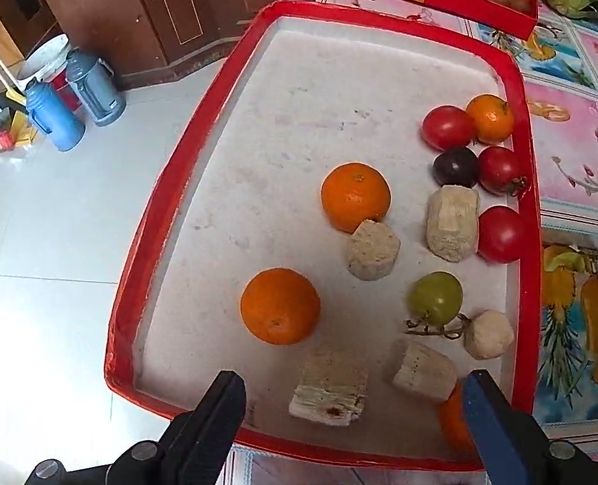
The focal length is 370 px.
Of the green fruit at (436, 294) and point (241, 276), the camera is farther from point (241, 276).
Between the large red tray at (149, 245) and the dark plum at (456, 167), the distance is 17.2 centimeters.
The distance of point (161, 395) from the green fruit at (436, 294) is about 14.6 centimeters.
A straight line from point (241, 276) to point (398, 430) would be 11.2 centimeters long.
